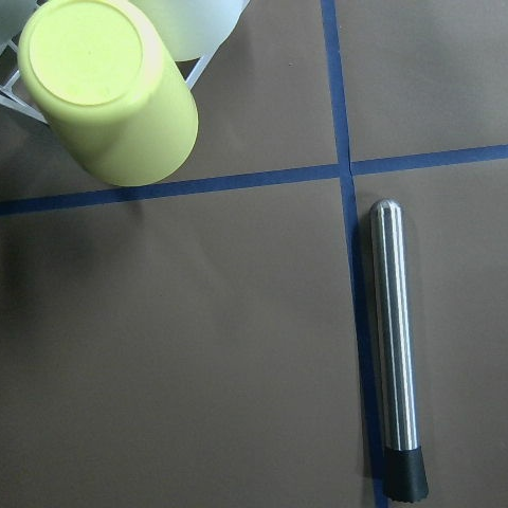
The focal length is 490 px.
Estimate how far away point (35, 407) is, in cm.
35.8
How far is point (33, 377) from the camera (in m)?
0.36
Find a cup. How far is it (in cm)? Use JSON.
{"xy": [101, 74], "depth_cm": 19.7}
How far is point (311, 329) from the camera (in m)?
0.36
